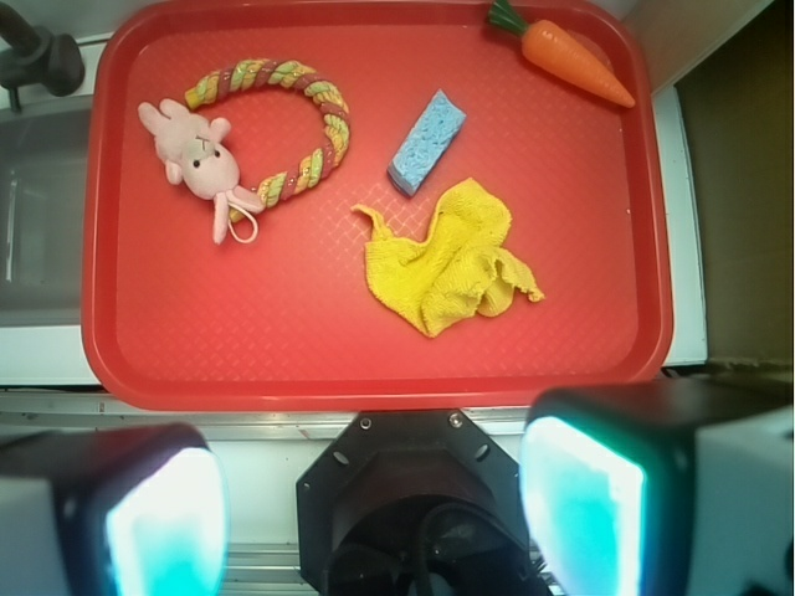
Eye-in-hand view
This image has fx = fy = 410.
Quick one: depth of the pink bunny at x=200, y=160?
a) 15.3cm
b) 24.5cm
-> b
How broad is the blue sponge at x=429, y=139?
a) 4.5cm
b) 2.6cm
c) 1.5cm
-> b
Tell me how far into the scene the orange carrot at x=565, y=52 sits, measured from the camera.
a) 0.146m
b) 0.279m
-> b
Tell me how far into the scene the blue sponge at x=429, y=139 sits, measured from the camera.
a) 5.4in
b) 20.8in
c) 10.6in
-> c
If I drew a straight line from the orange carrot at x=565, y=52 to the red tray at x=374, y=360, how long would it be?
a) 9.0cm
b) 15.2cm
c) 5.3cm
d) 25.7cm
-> d
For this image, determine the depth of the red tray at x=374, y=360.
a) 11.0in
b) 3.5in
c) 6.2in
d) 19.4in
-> a
